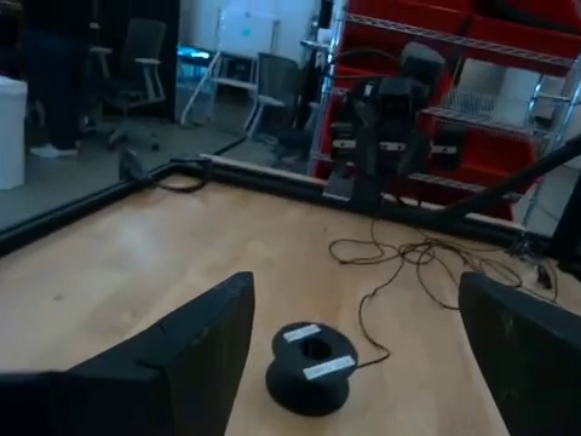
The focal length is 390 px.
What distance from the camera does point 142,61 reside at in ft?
11.607

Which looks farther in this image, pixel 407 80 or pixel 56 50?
pixel 56 50

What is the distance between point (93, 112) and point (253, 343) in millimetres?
4011

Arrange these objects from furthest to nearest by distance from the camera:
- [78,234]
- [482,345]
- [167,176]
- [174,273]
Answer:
[167,176] > [78,234] > [174,273] > [482,345]

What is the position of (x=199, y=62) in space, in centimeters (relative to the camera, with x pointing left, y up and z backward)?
(111.0, 190.7, -491.6)

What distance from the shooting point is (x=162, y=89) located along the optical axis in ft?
12.982

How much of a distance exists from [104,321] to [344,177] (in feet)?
1.837

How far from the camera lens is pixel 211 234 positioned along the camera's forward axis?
54.5 centimetres

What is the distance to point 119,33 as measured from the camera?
3.477 meters

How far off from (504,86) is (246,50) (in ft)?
10.940

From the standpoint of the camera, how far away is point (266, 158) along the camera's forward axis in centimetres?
372.9

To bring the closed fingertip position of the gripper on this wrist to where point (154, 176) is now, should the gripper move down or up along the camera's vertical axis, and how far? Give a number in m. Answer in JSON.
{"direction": "up", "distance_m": 0.091}

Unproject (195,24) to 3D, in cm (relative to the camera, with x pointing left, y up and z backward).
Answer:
(112.4, 230.4, -478.4)

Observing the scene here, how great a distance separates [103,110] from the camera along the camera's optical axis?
3.872 meters

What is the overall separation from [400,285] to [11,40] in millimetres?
3931

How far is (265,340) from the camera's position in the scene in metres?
0.357

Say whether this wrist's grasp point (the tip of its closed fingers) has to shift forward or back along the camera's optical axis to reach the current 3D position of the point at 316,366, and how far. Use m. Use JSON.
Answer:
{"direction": "forward", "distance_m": 0.181}

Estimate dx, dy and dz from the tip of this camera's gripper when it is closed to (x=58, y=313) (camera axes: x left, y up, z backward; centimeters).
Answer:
(21.8, -6.2, -24.4)

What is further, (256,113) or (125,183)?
(256,113)

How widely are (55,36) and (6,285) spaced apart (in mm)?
3096

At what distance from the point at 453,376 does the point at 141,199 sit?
1.634ft

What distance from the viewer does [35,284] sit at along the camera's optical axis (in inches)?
15.20

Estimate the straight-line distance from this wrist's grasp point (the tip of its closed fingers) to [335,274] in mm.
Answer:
388

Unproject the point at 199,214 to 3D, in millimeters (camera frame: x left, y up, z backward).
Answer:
(135, 4, -597)

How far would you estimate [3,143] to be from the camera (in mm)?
2460

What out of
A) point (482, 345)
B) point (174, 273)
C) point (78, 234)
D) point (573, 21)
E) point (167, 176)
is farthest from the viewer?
point (573, 21)

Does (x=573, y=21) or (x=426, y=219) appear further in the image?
(x=573, y=21)
